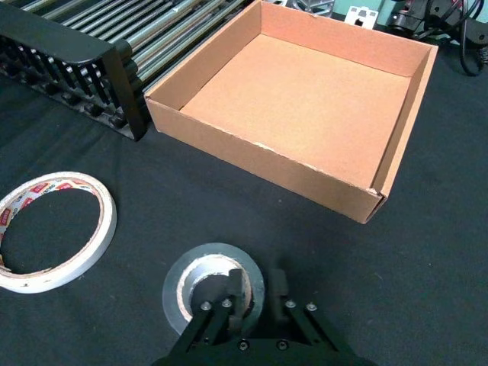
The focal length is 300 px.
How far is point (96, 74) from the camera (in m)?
0.240
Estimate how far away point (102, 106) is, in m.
0.274
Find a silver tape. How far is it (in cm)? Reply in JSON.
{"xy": [178, 284], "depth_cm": 19.0}
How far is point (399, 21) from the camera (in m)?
0.319
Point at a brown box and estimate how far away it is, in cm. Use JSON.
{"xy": [263, 164], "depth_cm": 23.2}
